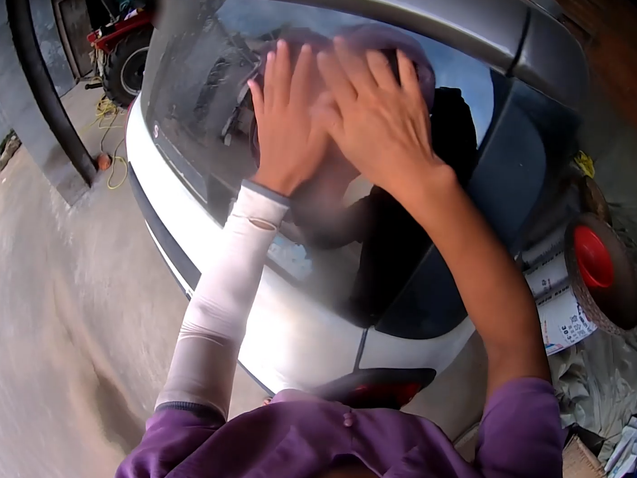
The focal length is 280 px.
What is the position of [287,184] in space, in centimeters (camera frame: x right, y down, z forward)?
(-3.4, -6.0, 29.8)

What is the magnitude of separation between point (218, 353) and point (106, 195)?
7.183 ft

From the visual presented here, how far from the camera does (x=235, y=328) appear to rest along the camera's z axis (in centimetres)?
31.2

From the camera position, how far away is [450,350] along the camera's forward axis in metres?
0.484

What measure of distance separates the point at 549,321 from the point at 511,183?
147.6 centimetres

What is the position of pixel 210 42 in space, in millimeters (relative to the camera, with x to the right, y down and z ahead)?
(-169, -310, 330)

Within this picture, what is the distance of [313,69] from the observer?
24.7 cm

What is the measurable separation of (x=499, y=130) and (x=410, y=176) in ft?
0.379

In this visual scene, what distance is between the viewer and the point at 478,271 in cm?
22.4

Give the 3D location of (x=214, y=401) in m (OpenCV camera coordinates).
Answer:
(-0.104, 0.161, 0.227)

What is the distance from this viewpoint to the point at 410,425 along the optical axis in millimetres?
243

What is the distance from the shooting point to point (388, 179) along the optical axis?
23.9cm

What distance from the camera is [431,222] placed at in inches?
9.19

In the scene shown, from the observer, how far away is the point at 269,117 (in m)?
0.287

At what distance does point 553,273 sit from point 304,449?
1827 mm

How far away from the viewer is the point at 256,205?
0.295 meters
